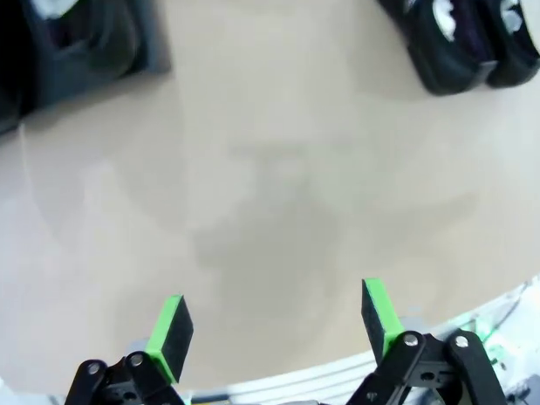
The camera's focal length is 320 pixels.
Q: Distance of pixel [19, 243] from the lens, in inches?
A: 12.9
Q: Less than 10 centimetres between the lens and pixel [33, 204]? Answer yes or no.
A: no
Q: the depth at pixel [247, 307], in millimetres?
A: 355
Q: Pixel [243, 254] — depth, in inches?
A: 13.8
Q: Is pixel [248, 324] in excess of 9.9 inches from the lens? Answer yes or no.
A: yes
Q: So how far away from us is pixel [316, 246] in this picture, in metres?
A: 0.355
